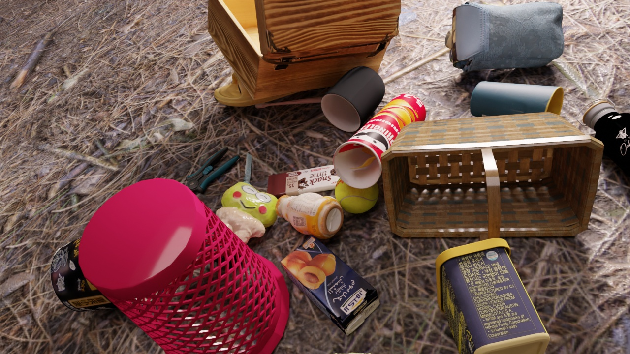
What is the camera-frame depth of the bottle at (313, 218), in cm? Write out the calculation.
Edge pixels: (277, 202), (343, 222)
Actual size across the line of sight ≈ 10.3 cm
Size in the image = √((343 - 277)² + (222 - 202)²) = 69 px
Focal length ≈ 450 px
Depth = focal length · actual size / size in the image = 450 · 10.3 / 69 = 67.2 cm
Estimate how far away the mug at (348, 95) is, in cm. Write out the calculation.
Edge pixels: (379, 74), (331, 123)
Actual size across the line of sight ≈ 12.5 cm
Size in the image = √((379 - 331)² + (123 - 74)²) = 69 px
Depth = focal length · actual size / size in the image = 450 · 12.5 / 69 = 81.5 cm
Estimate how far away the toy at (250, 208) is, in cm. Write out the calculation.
Edge pixels: (229, 188), (270, 225)
Actual size across the line of sight ≈ 8.6 cm
Size in the image = √((270 - 229)² + (225 - 188)²) = 55 px
Depth = focal length · actual size / size in the image = 450 · 8.6 / 55 = 70.4 cm
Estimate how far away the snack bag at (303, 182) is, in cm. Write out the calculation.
Edge pixels: (267, 190), (339, 177)
Actual size across the line of sight ≈ 12.2 cm
Size in the image = √((339 - 267)² + (190 - 177)²) = 73 px
Depth = focal length · actual size / size in the image = 450 · 12.2 / 73 = 75.2 cm
